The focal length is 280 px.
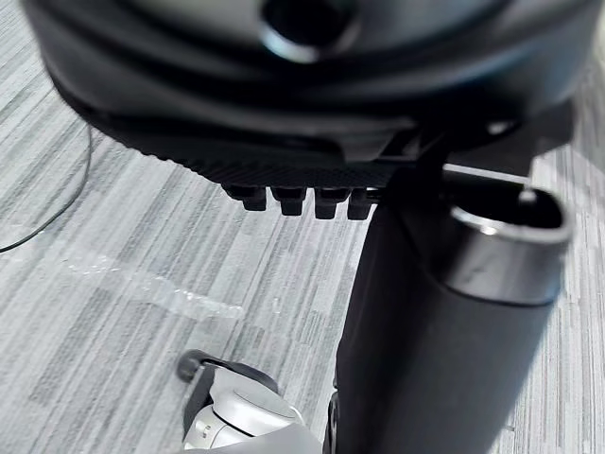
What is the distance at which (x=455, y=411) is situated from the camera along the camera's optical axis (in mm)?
47

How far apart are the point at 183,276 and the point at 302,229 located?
282mm

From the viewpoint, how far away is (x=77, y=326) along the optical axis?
509 millimetres

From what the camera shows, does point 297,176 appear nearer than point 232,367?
Yes

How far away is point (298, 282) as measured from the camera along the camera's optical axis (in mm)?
659

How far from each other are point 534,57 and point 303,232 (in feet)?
2.136

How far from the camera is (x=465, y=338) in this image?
0.042m

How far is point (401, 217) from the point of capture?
4.7cm

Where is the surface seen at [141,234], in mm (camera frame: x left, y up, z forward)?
(349, 17, 571)

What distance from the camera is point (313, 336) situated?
2.116 ft

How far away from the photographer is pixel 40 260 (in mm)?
509

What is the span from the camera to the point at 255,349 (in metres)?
0.594

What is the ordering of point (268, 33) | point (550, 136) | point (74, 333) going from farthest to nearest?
point (74, 333)
point (550, 136)
point (268, 33)

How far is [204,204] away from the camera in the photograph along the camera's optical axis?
624 millimetres

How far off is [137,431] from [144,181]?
1.581ft

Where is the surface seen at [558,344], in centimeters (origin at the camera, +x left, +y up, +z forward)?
(-82.5, -34.5, 94.3)

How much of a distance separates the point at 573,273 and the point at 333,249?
39.49 inches

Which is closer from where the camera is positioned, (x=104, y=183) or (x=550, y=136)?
(x=550, y=136)

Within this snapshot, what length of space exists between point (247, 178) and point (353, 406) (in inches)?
2.24

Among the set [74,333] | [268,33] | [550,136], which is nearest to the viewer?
[268,33]

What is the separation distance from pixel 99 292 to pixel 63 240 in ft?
0.390

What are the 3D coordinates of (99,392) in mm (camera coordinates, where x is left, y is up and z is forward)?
(384, -270, 504)

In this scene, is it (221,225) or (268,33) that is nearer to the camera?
(268,33)
